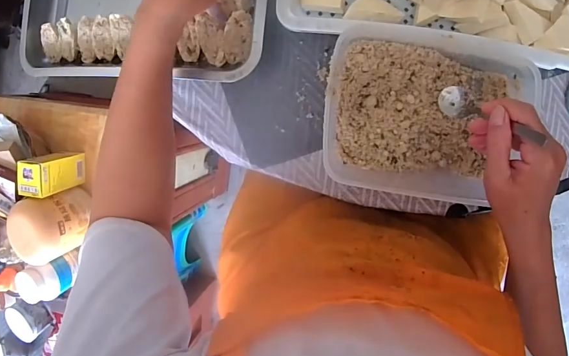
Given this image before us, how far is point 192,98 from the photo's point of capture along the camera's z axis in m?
0.450

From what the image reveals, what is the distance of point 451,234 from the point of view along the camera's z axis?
0.443 m

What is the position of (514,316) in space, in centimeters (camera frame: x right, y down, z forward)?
(17.9, 10.6, 25.7)

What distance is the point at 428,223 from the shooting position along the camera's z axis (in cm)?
45.3

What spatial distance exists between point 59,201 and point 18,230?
8.5 centimetres

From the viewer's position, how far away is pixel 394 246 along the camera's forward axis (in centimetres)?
38.4

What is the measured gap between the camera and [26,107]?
65.8 cm

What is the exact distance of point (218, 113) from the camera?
17.68 inches

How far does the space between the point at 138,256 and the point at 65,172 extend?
38.5cm

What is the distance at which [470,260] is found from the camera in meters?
0.437

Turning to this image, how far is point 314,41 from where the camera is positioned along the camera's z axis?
0.416 m

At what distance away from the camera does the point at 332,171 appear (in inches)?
14.41

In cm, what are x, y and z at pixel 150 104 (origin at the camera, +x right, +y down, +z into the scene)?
(-11.3, -6.2, 32.0)

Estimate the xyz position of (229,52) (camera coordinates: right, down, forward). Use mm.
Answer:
(-59, -135, 412)
